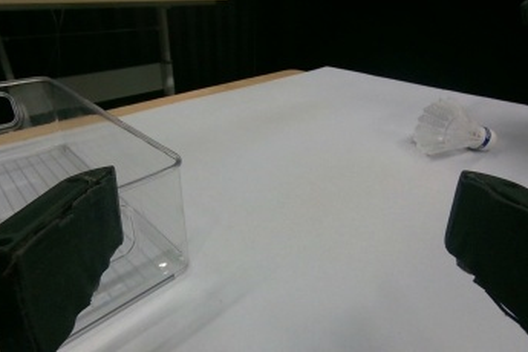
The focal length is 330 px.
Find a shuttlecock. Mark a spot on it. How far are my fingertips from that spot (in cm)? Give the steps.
Where the fingertips would meet: at (280, 190), depth ≈ 11.4 cm
Shuttlecock: at (447, 132), depth ≈ 35.6 cm
Ahead = object depth - fingertip depth = 35.6 - 11.4 = 24.2 cm
Right of the fingertips ≈ 20.1 cm
Down from the fingertips ≈ -4.7 cm
Straight-line distance = sqrt(ahead^2 + right^2 + down^2) = sqrt(24.2^2 + 20.1^2 + (-4.7)^2) = 31.8 cm
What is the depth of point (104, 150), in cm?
26.5
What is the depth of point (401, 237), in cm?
24.5
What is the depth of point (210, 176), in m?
0.321
